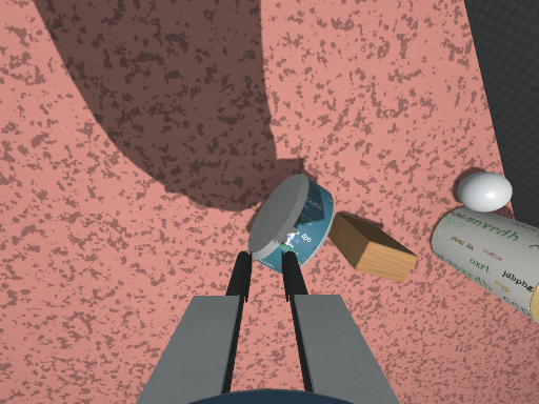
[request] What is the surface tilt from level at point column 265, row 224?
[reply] 90 deg
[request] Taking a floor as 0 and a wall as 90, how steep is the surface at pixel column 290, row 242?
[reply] 3 deg
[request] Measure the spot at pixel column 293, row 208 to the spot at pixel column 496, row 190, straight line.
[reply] 21.4cm
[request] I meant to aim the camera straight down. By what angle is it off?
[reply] 19 deg
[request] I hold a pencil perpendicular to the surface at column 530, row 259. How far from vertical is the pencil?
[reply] 90 deg
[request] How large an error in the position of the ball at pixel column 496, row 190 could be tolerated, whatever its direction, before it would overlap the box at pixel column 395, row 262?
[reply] 9.1cm
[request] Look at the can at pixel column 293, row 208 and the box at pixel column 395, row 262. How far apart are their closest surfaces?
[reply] 3.9cm
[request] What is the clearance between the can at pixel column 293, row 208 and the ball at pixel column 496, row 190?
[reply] 15.9cm
